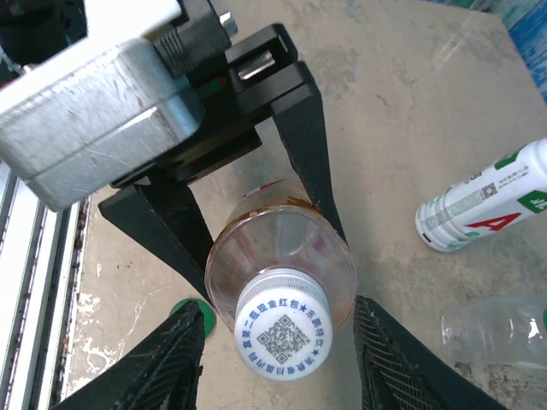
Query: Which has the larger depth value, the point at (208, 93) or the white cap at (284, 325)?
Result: the point at (208, 93)
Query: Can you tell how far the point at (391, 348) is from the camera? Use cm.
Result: about 6.6 cm
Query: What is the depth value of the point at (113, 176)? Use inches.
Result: about 3.0 in
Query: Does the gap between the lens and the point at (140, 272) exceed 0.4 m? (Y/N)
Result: N
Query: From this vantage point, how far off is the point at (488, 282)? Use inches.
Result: about 15.8 in
